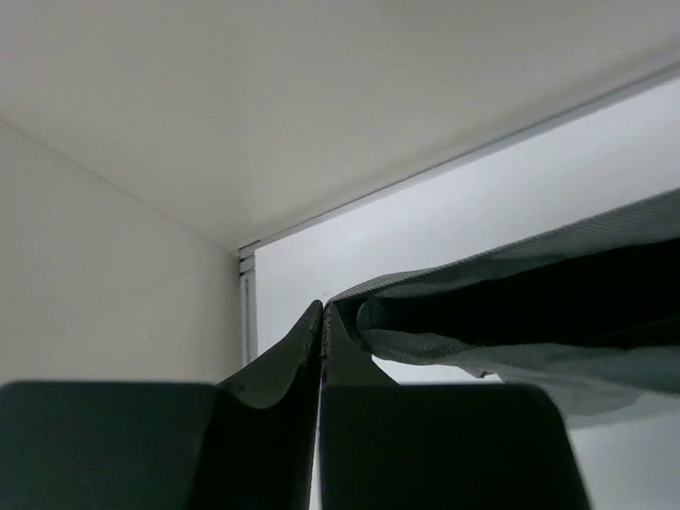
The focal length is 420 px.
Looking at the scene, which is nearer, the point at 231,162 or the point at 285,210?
the point at 231,162

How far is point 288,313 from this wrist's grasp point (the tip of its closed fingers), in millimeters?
551

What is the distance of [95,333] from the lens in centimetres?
50.8

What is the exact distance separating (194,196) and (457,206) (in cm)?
40.3

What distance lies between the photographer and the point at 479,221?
591 mm

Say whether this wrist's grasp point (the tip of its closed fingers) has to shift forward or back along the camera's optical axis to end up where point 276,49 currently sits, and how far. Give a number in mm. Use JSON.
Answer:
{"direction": "forward", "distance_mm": 304}

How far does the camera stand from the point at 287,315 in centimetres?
69.0

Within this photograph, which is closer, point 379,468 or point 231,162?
point 379,468

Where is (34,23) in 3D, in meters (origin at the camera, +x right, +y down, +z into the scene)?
(-0.292, -0.225, 0.396)

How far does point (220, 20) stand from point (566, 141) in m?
0.469

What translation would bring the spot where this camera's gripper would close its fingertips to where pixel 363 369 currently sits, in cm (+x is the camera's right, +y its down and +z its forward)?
(1.1, 0.6, -6.4)

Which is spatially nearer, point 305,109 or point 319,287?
point 305,109

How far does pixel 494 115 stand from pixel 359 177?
0.218m

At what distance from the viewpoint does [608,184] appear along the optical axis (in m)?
0.526

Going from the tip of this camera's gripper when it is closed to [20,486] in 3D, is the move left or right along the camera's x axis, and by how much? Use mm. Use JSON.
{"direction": "left", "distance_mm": 17}

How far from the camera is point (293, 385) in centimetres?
7.7

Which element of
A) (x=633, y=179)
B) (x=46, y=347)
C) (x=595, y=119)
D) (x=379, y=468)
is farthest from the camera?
(x=595, y=119)

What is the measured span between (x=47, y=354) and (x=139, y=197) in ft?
0.893

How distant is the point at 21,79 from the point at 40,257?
194 millimetres

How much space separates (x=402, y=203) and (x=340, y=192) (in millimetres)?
106

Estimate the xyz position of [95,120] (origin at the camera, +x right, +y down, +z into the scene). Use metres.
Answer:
(-0.297, -0.168, 0.501)

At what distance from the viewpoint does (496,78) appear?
1.737ft

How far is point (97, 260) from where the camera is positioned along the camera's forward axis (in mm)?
542

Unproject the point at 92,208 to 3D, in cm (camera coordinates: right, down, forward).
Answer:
(-33.4, -6.8, 56.0)

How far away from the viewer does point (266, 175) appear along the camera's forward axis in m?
0.635

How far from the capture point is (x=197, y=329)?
0.669 metres

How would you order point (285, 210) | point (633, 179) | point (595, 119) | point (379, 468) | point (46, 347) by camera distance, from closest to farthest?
point (379, 468) < point (46, 347) < point (633, 179) < point (595, 119) < point (285, 210)
